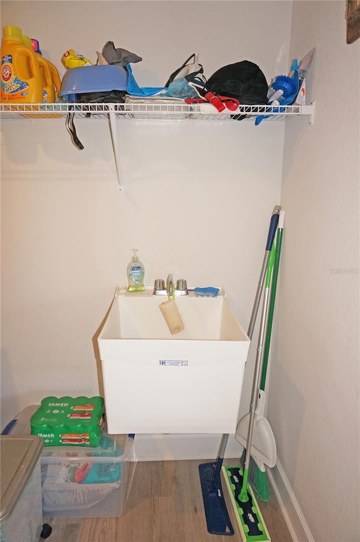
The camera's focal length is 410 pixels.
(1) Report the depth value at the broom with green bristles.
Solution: 1.78 m
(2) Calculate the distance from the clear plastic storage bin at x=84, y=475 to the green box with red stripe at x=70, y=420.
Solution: 0.22 m
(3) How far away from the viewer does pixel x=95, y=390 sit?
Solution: 1.89 m
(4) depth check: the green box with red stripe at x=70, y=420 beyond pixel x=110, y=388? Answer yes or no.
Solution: Yes
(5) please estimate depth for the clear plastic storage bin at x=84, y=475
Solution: 1.59 m
